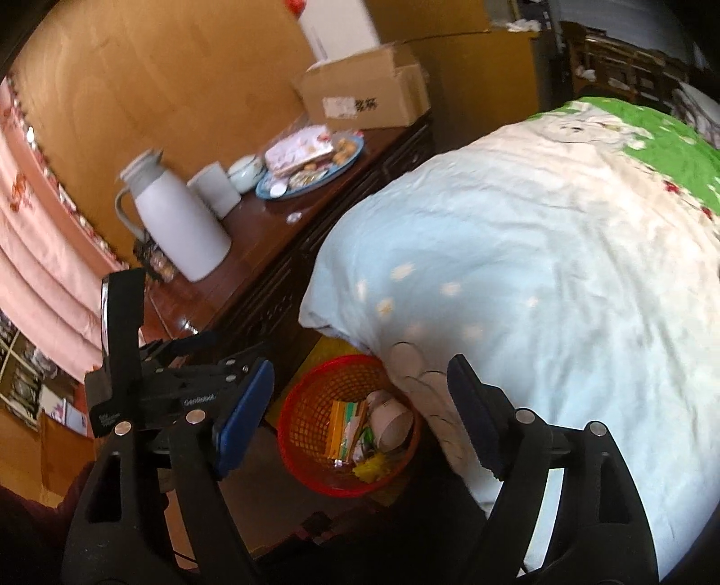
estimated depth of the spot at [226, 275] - 0.517 metres
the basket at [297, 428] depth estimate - 0.402 metres
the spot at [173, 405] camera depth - 0.145 metres
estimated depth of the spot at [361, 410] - 0.406 metres
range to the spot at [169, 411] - 0.142 metres
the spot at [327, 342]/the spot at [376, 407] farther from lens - The spot at [327, 342]
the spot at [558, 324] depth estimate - 0.151 metres
